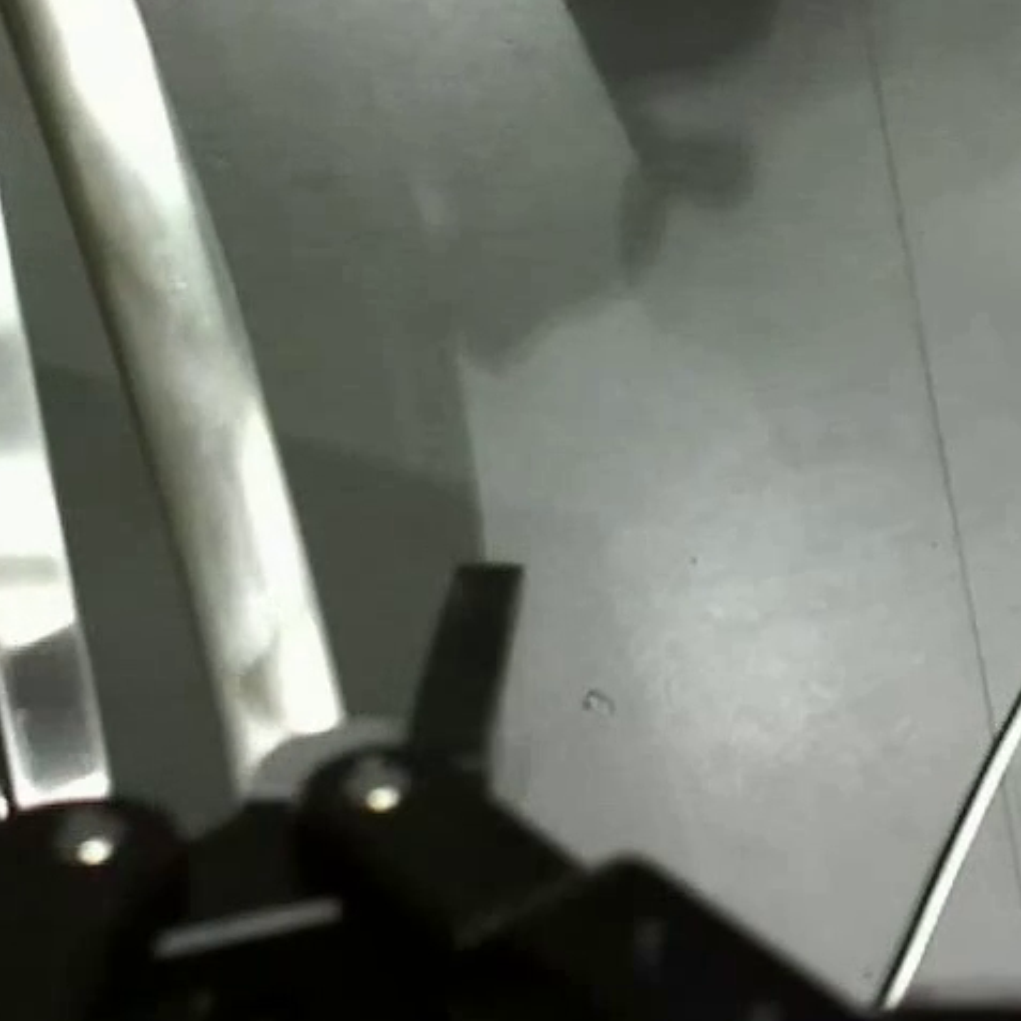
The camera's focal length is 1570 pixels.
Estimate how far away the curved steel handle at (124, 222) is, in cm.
29.3
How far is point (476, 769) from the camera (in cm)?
12.1
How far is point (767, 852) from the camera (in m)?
0.932
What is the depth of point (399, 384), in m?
0.923
